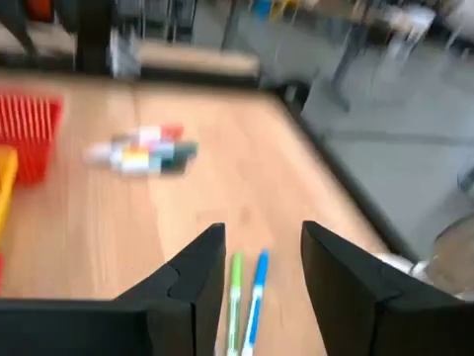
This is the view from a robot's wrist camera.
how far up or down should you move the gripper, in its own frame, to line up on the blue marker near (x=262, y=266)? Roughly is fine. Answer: The gripper's vertical error to the blue marker near (x=262, y=266), expressed in its own frame, is 156 mm down.
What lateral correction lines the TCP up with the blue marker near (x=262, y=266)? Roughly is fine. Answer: The left-right offset of the blue marker near (x=262, y=266) with respect to the end effector is 24 mm right.
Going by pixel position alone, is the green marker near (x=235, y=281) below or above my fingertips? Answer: In the image, the green marker near (x=235, y=281) is below the fingertips.
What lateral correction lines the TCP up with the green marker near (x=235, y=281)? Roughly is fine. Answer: The left-right offset of the green marker near (x=235, y=281) with respect to the end effector is 6 mm left.
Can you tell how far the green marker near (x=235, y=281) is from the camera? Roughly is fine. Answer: The camera is separated from the green marker near (x=235, y=281) by 331 mm.
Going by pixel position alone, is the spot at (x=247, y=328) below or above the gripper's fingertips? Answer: In the image, the spot at (x=247, y=328) is below the gripper's fingertips.
